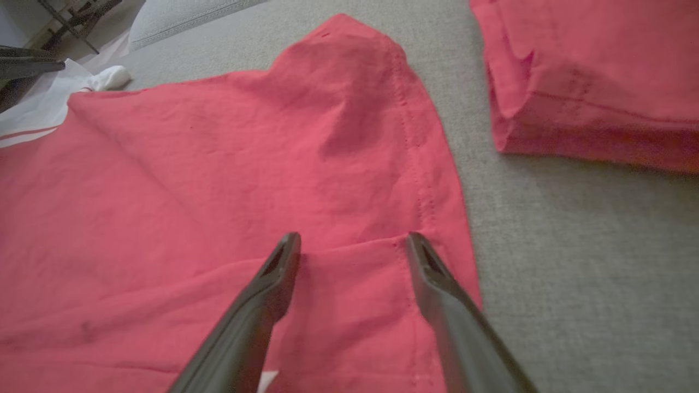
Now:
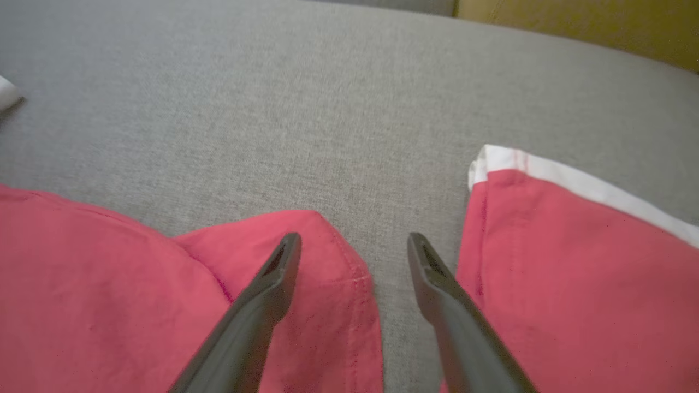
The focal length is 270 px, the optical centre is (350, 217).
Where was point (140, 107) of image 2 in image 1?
[236, 46]
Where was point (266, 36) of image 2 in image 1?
out of view
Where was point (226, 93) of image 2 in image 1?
[295, 19]
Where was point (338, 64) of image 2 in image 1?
out of view
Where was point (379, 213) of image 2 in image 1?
[438, 32]
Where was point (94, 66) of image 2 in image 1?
[200, 42]
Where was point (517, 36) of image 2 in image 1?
out of view
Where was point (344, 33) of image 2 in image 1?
out of view
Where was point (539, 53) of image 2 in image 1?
out of view
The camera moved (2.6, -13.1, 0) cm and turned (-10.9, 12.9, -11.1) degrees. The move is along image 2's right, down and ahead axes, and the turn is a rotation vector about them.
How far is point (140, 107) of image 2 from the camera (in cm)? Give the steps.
Same point in image 1: (236, 46)
Lens distortion: small
Corrected for the turn = (236, 46) rotated by (10.9, -12.9, 11.1) degrees = (180, -102)
Disparity in y = -102 - 107 = -209 px
Pixels from centre = -102 - 217 = -319 px
Depth = (focal length · move down - pixels from centre · move ahead) / disparity = (270 · (-13.1) - (-319) · 0) / (-209) = (-3537 - 0) / (-209) = -3537 / (-209) = 16.9 cm
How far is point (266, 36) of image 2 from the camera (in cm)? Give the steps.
Same point in image 1: out of view, so can't triangulate
Depth by eye ≈ 19.2 cm
